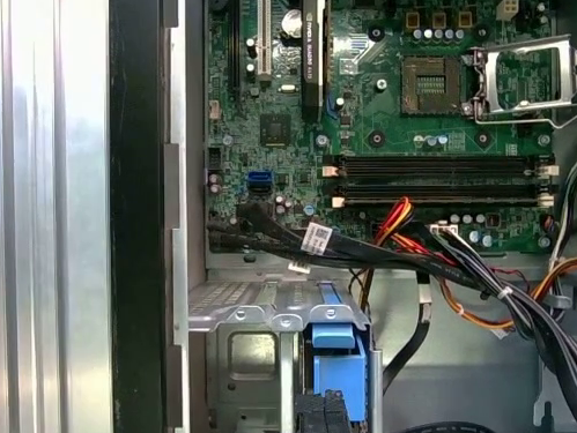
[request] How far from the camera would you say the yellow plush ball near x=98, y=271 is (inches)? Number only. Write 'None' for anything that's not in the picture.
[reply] None
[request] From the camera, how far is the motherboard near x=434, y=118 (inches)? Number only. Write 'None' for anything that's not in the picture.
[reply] 12.7
